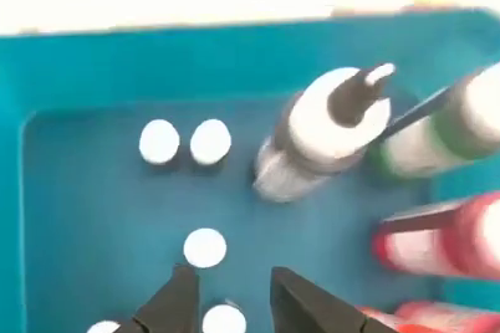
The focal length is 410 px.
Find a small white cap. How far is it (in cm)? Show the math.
Position in the image: (204, 242)
Endpoints: (183, 248), (225, 248)
Span in the image = 225 - 183 = 42 px
Real span ≈ 2.0 cm
Distance = focal length * real span / span in the image = 410 * 2.0 / 42 = 19.5 cm
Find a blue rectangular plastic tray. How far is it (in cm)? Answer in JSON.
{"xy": [64, 224], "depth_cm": 22.2}
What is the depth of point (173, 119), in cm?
22.9
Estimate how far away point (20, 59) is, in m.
0.18
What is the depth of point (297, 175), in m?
0.16
